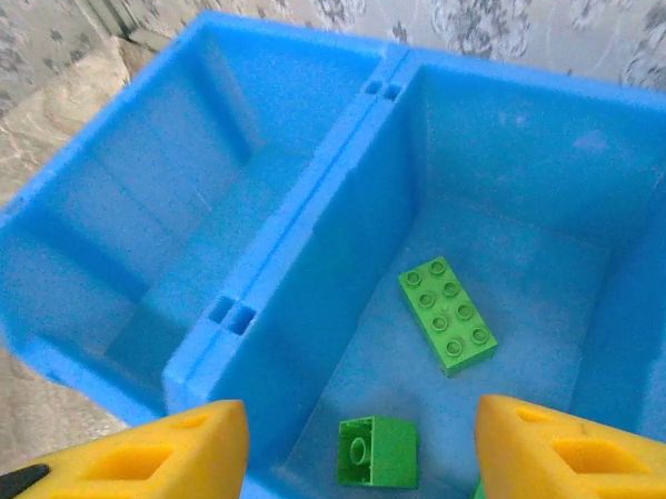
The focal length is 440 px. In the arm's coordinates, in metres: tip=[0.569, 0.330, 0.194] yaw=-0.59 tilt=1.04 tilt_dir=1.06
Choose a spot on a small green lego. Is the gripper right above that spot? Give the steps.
Small green lego: pixel (378, 451)
Going straight down, the gripper lands at: (403, 487)
Offset right in the image ≈ -0.011 m
Offset up in the image ≈ 0.014 m
Image right, in the arm's axes = (cos(yaw), sin(yaw)) = (cos(-0.59), sin(-0.59)) = (0.831, -0.556)
Image up, in the arm's axes = (-sin(yaw), cos(yaw)) = (0.556, 0.831)
Move = offset right · image right + offset up · image up = -0.011 · (0.831, -0.556) + 0.014 · (0.556, 0.831) = (-0.001, 0.018) m
New position = tip + move = (0.569, 0.330) + (-0.001, 0.018) = (0.568, 0.348) m
Distance to move = √((-0.001)² + 0.018²) = 0.018 m
Lined up (within 0.02 m)? 0.018 < 0.02, so yes
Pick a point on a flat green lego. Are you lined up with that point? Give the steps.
Flat green lego: pixel (447, 316)
Going straight down, the gripper lands at: (403, 487)
Offset right in the image ≈ 0.031 m
Offset up in the image ≈ 0.086 m
Image right, in the arm's axes = (cos(yaw), sin(yaw)) = (cos(-0.59), sin(-0.59)) = (0.831, -0.556)
Image up, in the arm's axes = (-sin(yaw), cos(yaw)) = (0.556, 0.831)
Move = offset right · image right + offset up · image up = 0.031 · (0.831, -0.556) + 0.086 · (0.556, 0.831) = (0.074, 0.054) m
New position = tip + move = (0.569, 0.330) + (0.074, 0.054) = (0.643, 0.384) m
Distance to move = √(0.074² + 0.054²) = 0.092 m
Lined up (within 0.02 m)? 0.092 ≥ 0.02, so no
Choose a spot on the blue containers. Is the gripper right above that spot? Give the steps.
Blue containers: pixel (334, 199)
Going straight down, the gripper lands at: (403, 487)
Offset right in the image ≈ -0.017 m
Offset up in the image ≈ 0.105 m
Image right, in the arm's axes = (cos(yaw), sin(yaw)) = (cos(-0.59), sin(-0.59)) = (0.831, -0.556)
Image up, in the arm's axes = (-sin(yaw), cos(yaw)) = (0.556, 0.831)
Move = offset right · image right + offset up · image up = -0.017 · (0.831, -0.556) + 0.105 · (0.556, 0.831) = (0.044, 0.097) m
New position = tip + move = (0.569, 0.330) + (0.044, 0.097) = (0.613, 0.427) m
Distance to move = √(0.044² + 0.097²) = 0.107 m
Lined up (within 0.02 m)? 0.107 ≥ 0.02, so no
